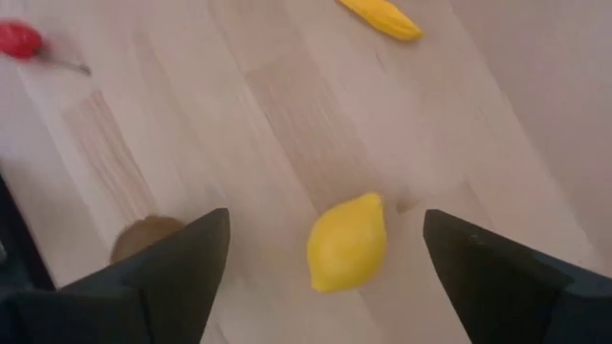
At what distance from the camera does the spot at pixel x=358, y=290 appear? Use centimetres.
~20.5 centimeters
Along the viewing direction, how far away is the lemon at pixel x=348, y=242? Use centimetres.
~16.9 centimeters
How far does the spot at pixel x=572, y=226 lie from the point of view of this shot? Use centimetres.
~19.5 centimeters
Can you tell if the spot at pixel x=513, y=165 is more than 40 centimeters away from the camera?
no
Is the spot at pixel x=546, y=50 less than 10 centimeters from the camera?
no
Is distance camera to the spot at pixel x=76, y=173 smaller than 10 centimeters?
no
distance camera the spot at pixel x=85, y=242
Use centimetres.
~22.5 centimeters
